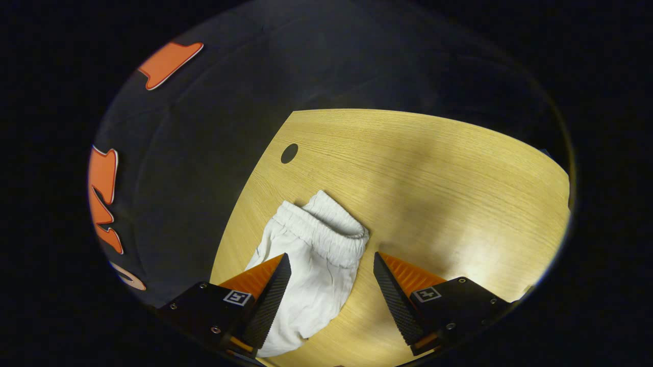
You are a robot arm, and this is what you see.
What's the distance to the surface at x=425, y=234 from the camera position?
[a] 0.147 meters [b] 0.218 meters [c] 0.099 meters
[a]
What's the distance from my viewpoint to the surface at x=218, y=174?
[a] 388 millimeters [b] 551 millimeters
[a]
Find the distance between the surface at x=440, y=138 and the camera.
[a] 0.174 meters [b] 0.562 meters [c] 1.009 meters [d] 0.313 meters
[a]
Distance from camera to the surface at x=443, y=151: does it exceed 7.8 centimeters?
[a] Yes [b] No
[a]
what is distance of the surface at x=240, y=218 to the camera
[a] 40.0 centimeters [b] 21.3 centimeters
[a]
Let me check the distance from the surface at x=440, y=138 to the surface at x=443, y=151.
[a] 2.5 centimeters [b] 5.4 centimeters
[a]
